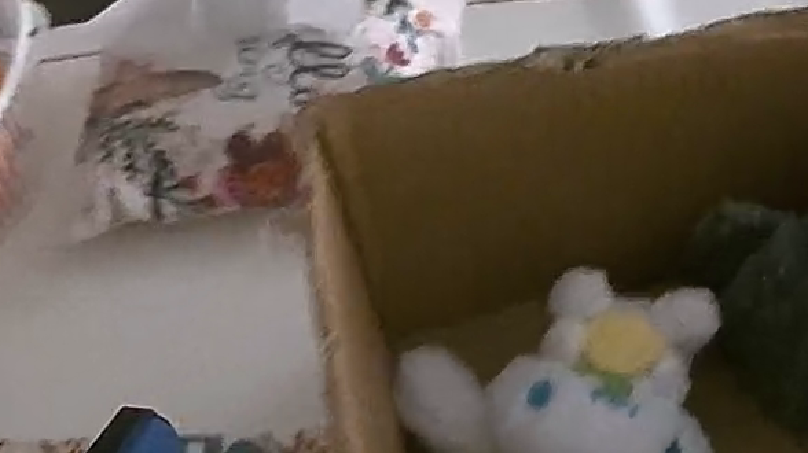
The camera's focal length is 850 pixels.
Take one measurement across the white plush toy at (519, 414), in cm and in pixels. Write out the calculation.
Real size ≈ 10.1 cm
Edges: (418, 437), (690, 376)
Size in pixels = sqrt((690 - 418)^2 + (437 - 376)^2) = 279 px
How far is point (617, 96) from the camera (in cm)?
27.8
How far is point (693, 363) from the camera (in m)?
0.348
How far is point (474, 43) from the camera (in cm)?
49.1
